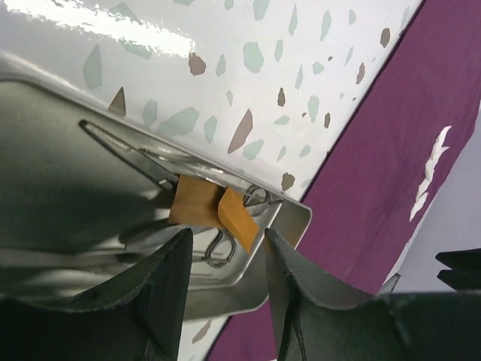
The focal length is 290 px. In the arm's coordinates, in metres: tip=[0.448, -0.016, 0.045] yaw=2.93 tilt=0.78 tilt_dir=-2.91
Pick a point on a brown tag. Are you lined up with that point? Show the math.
Brown tag: at (234, 216)
Going straight down, the gripper lands at: (200, 209)
Error right in the picture ≈ 0.021 m
Error up in the picture ≈ -0.014 m
Picture right, in the arm's axes = (cos(yaw), sin(yaw)) = (cos(2.93), sin(2.93)) = (-0.978, 0.210)
Picture up, in the arm's axes = (-sin(yaw), cos(yaw)) = (-0.210, -0.978)
Move = error right × picture right + error up × picture up = 0.021 × (-0.978, 0.210) + (-0.014) × (-0.210, -0.978) = (-0.018, 0.018) m
Goal = tip + move = (0.448, -0.016) + (-0.018, 0.018) = (0.430, 0.002) m
Distance to move = √((-0.018)² + 0.018²) = 0.025 m
Lined up (within 0.02 m)? 0.025 ≥ 0.02, so no
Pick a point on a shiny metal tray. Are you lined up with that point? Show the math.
Shiny metal tray: at (71, 197)
Going straight down, the gripper lands at: (200, 209)
Error right in the picture ≈ -0.057 m
Error up in the picture ≈ 0.030 m
Picture right, in the arm's axes = (cos(yaw), sin(yaw)) = (cos(2.93), sin(2.93)) = (-0.978, 0.210)
Picture up, in the arm's axes = (-sin(yaw), cos(yaw)) = (-0.210, -0.978)
Move = error right × picture right + error up × picture up = -0.057 × (-0.978, 0.210) + 0.030 × (-0.210, -0.978) = (0.049, -0.041) m
Goal = tip + move = (0.448, -0.016) + (0.049, -0.041) = (0.497, -0.057) m
Distance to move = √(0.049² + (-0.041)²) = 0.064 m
Lined up (within 0.02 m)? 0.064 ≥ 0.02, so no
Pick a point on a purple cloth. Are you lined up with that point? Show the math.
Purple cloth: at (426, 90)
Going straight down, the gripper lands at: (200, 209)
Error right in the picture ≈ 0.346 m
Error up in the picture ≈ 0.013 m
Picture right, in the arm's axes = (cos(yaw), sin(yaw)) = (cos(2.93), sin(2.93)) = (-0.978, 0.210)
Picture up, in the arm's axes = (-sin(yaw), cos(yaw)) = (-0.210, -0.978)
Move = error right × picture right + error up × picture up = 0.346 × (-0.978, 0.210) + 0.013 × (-0.210, -0.978) = (-0.341, 0.060) m
Goal = tip + move = (0.448, -0.016) + (-0.341, 0.060) = (0.107, 0.044) m
Distance to move = √((-0.341)² + 0.060²) = 0.346 m
Lined up (within 0.02 m)? 0.346 ≥ 0.02, so no
